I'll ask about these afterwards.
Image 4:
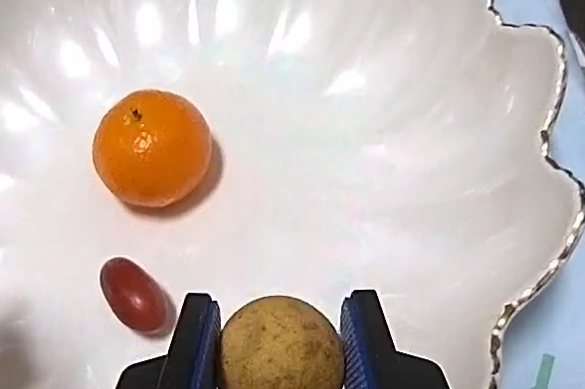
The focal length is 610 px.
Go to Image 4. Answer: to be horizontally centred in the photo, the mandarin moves right.
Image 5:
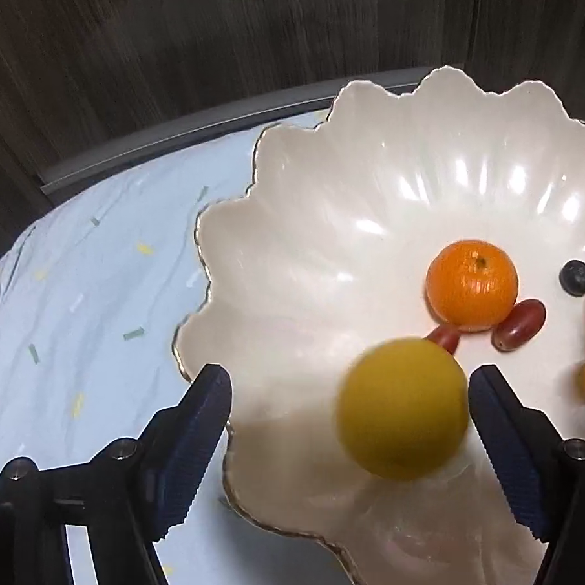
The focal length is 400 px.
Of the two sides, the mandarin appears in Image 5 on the right.
